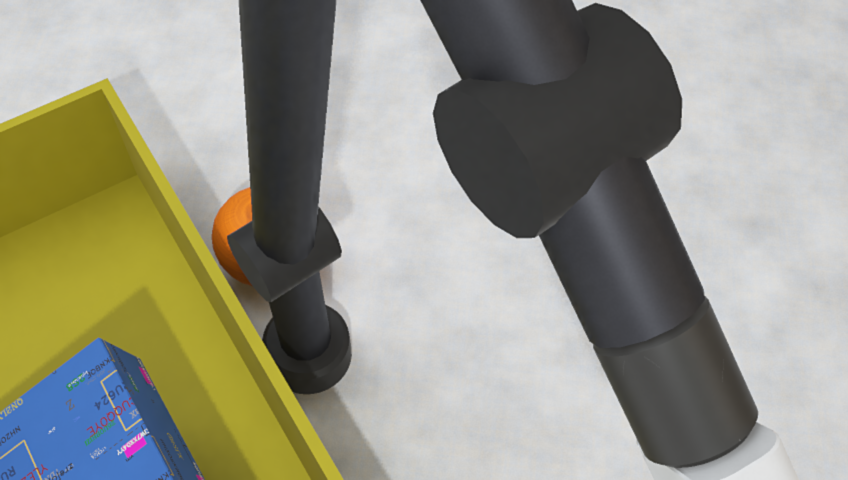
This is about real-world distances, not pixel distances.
Operator: For the log: distance between point (396,359) and point (135,189)? No need to be exact.
Robot: That's roughly 29 cm.
Operator: Is point (647,455) farther from the camera than point (57,203), or is it the other way around?
Robot: Point (57,203) lies farther out.
Operator: Say how far point (413,432) is from point (94,151). No need to be exact.
Robot: Roughly 36 cm in a straight line.
Operator: am i right that point (413,432) is further from camera than point (135,189)
Robot: No.
Operator: I want to know how far point (94,151) is from the camera. No need to be exact.
Robot: Somewhere near 85 cm.
Operator: At what distance from the camera does point (396,359) appear? No need to be exact.
Robot: Approximately 81 cm.
